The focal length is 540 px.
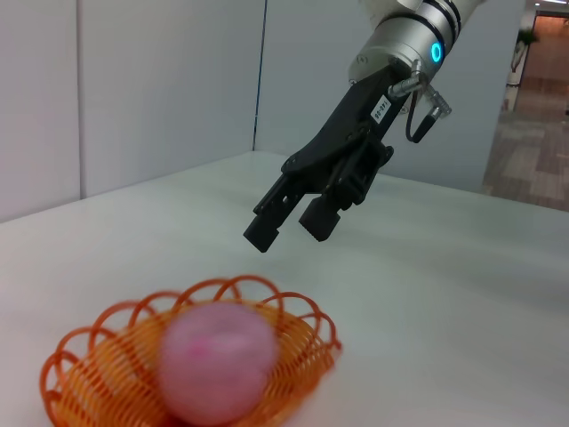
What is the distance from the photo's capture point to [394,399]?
12.27 inches

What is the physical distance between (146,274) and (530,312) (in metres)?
0.303

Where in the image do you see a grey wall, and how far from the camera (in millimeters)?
(134, 89), 601 millimeters

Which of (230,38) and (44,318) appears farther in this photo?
(230,38)

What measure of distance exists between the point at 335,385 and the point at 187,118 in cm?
46.3

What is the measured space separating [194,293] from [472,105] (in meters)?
0.519

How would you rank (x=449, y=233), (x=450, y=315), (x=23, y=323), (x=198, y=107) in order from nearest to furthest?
(x=23, y=323)
(x=450, y=315)
(x=449, y=233)
(x=198, y=107)

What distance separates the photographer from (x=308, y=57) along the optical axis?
31.86 inches

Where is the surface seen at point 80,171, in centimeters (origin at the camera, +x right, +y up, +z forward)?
(-20.4, 4.6, 56.3)

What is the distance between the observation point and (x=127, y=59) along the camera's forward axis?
58.2cm

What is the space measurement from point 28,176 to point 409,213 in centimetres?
40.8

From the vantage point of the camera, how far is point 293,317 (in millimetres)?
331

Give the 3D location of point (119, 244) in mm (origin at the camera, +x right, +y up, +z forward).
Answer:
(-140, -25, 480)

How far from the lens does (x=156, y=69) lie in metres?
0.623

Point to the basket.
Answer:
(99, 323)

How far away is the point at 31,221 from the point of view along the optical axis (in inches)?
20.06

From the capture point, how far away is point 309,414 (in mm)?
293

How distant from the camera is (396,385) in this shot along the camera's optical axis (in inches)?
12.77

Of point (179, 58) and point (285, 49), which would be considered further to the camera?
point (285, 49)
